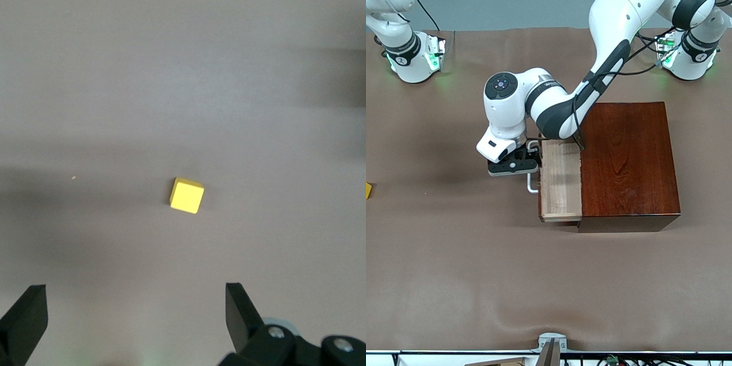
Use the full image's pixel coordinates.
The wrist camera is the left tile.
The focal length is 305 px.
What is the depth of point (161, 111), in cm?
56.5
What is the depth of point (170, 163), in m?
0.585
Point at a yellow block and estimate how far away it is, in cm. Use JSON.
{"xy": [186, 195], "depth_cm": 54.9}
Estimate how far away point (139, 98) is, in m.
0.560
